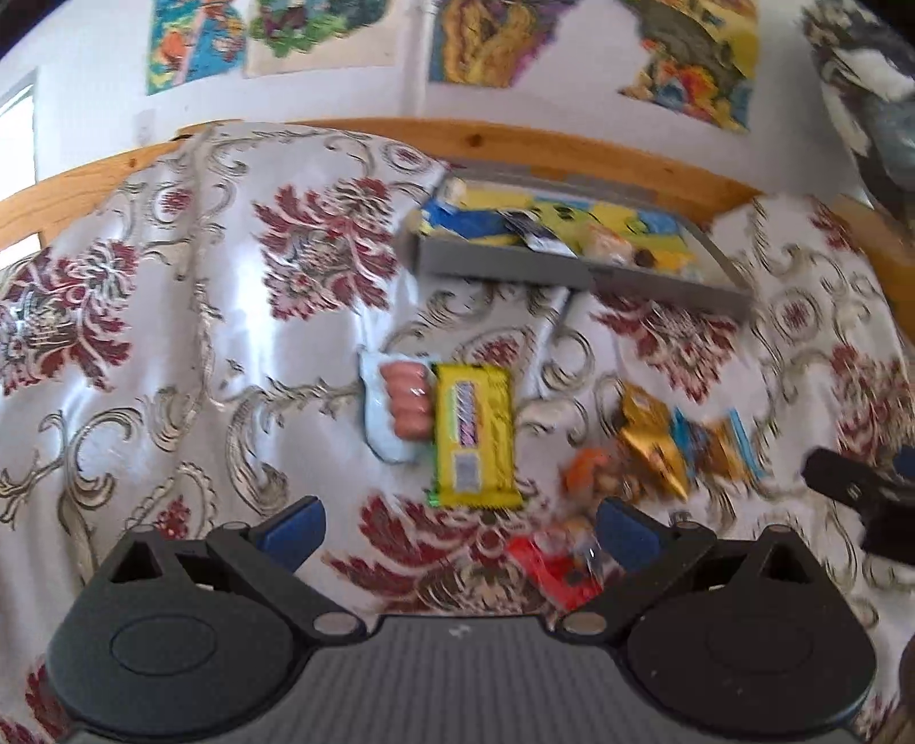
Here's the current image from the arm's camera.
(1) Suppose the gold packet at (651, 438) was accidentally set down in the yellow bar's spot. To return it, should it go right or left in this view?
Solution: right
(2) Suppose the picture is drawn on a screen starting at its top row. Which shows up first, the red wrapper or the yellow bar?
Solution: the yellow bar
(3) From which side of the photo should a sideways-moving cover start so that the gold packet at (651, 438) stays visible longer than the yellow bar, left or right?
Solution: left
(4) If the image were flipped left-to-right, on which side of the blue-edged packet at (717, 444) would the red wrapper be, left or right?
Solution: right
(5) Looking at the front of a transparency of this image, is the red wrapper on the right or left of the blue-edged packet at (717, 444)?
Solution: left
